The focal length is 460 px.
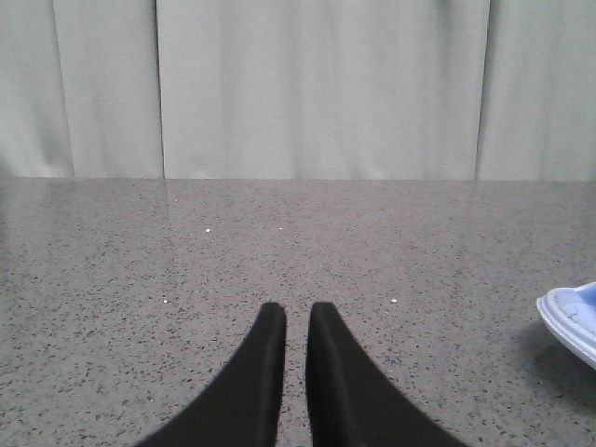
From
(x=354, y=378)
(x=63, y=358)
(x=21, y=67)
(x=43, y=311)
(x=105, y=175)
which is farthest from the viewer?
(x=105, y=175)

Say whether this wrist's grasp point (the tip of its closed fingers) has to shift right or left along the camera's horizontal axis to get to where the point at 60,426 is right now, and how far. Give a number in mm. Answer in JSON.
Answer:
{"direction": "left", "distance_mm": 113}

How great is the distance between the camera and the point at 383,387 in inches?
3.04

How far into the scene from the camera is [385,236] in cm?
44.5

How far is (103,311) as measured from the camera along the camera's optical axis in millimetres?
315

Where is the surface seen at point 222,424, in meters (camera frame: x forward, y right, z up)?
(0.065, -0.011, -0.031)

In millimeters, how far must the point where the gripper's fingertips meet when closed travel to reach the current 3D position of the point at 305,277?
249

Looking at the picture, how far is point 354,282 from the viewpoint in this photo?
0.357 m

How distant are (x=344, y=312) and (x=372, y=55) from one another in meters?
0.370

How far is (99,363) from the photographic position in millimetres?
264

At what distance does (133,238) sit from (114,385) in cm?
20.3

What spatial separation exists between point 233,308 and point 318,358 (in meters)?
0.238

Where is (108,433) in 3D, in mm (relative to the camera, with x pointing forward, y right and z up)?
(217, -89, -107)

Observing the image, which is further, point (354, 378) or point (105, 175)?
point (105, 175)

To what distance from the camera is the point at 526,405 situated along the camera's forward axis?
0.236m

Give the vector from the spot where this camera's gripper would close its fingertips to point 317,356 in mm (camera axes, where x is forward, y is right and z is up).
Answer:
(-23, 4, 3)

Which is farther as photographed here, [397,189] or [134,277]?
[397,189]

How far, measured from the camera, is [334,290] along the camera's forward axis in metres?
0.346

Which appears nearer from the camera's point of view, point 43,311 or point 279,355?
point 279,355

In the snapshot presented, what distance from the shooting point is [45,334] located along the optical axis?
0.290m

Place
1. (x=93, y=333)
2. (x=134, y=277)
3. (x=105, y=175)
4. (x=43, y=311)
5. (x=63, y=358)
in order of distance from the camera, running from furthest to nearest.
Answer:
(x=105, y=175) → (x=134, y=277) → (x=43, y=311) → (x=93, y=333) → (x=63, y=358)

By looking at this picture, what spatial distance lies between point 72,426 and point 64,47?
1.494ft

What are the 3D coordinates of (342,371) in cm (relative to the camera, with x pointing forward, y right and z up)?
(8.2, 0.8, -3.0)

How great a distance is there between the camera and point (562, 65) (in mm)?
602

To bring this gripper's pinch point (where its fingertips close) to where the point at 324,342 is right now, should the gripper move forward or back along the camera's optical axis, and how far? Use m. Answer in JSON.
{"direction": "back", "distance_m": 0.025}

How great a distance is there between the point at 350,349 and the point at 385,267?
300mm

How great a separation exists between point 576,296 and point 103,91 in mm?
528
